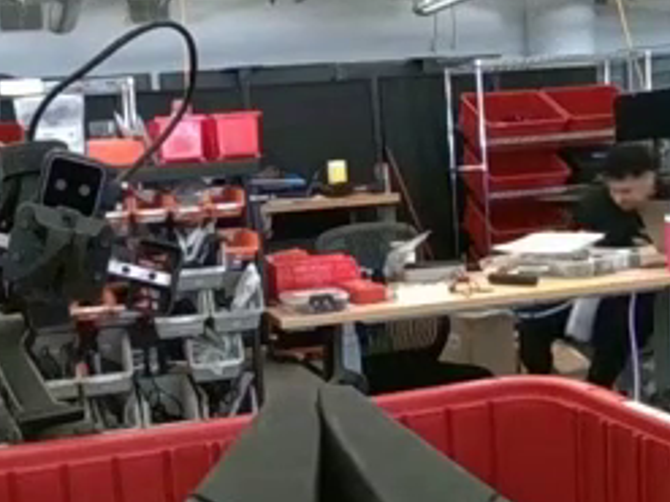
The estimated distance from the surface at (337, 351) to the surface at (497, 139) is 2.58 m.
From the lens, the surface at (378, 99) is about 5.05 m away.
The distance of the surface at (378, 99) from the surface at (459, 413) is about 4.56 m.
Seen from the camera, the surface at (527, 39) lies at a depth of 5.57 m.
Seen from the camera, the surface at (337, 351) lies at a depth of 2.69 m.
Between the surface at (459, 413) and the surface at (191, 272), the one that lies farther from the camera is the surface at (191, 272).
